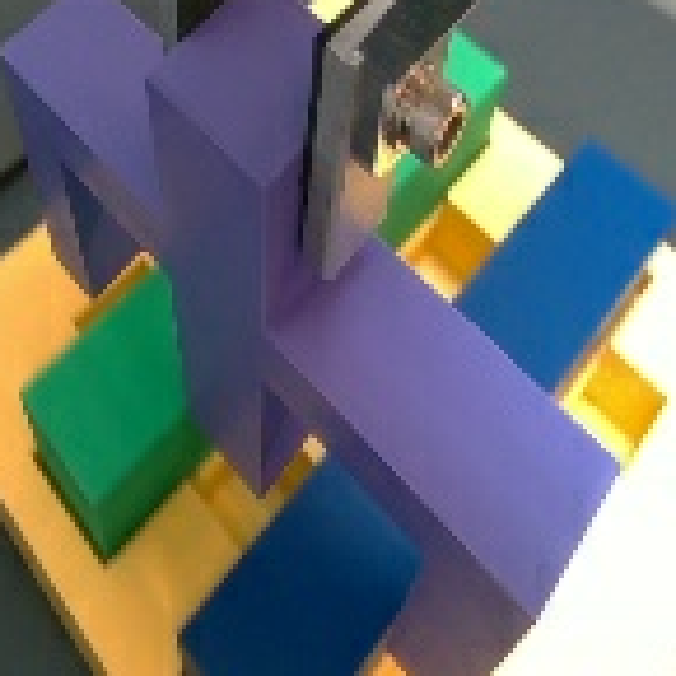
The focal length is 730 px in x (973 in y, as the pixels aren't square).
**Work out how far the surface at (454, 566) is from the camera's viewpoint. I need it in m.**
around 0.150 meters

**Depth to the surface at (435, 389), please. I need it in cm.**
around 15.5 centimeters

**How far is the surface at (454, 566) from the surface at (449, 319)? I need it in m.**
around 0.039 meters

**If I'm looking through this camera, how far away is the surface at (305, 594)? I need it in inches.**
around 7.4 inches

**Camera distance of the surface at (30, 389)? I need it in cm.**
around 20.6 centimeters

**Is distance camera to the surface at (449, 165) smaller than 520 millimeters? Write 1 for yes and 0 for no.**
1

